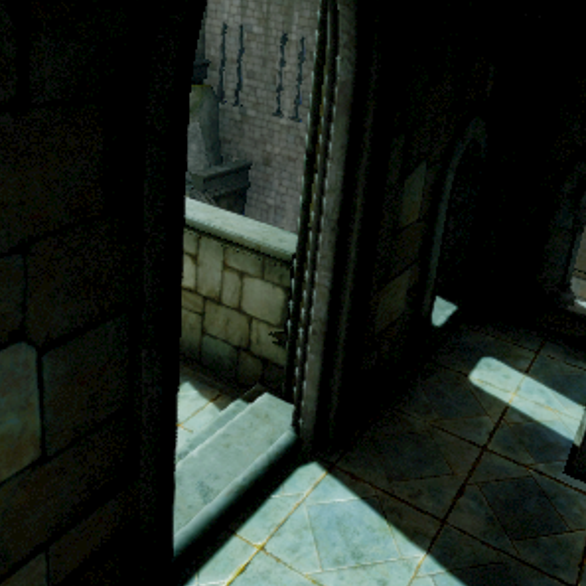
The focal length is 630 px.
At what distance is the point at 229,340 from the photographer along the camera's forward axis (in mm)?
6502

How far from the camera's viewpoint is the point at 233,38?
87.6ft

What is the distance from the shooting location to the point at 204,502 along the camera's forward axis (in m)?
4.75

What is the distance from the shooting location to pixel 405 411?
19.3 feet

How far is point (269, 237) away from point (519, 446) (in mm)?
2907

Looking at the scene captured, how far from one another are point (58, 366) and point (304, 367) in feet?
9.19

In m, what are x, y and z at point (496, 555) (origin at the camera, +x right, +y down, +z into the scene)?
(1.43, 1.75, 4.57)

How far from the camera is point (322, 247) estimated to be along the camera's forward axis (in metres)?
4.55

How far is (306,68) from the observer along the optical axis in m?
25.1

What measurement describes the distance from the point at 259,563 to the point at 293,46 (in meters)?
24.0

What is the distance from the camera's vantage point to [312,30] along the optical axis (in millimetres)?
24364

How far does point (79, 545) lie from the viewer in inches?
123

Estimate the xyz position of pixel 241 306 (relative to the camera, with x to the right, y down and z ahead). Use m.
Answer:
(-0.45, 0.07, 6.23)

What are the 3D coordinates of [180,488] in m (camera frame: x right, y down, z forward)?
(-0.75, 1.31, 4.85)

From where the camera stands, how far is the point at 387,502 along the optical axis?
495 cm

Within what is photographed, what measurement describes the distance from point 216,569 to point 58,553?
1.62 meters
